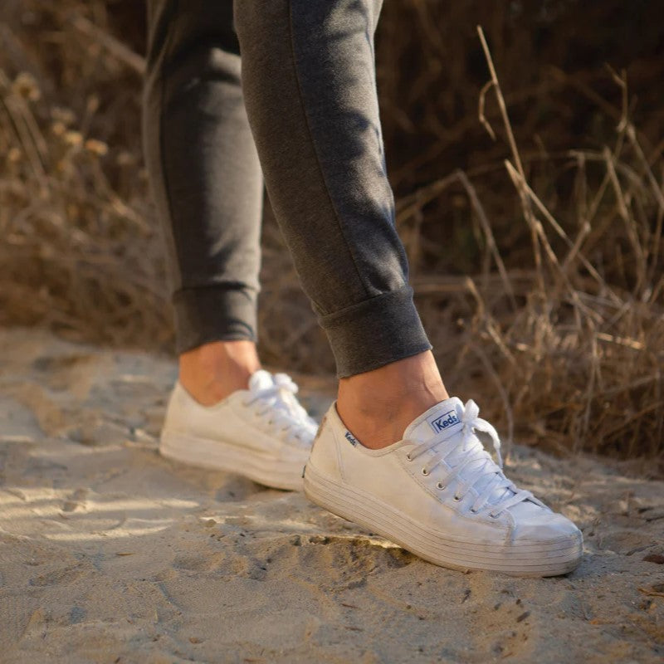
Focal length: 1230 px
Operator: Camera-to-rubber sole located at (441, 542) range? Measure in cm. Answer in JSON.
Robot: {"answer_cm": 105.7}
Operator: Check: the sneaker toe cap located at (547, 529) nearer than 200 cm to camera? Answer in JSON.
Robot: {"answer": true}
Operator: From where the camera stands, is the surface at (455, 487) or the surface at (239, 452) closer? Answer in JSON.
Robot: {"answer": "surface at (455, 487)"}
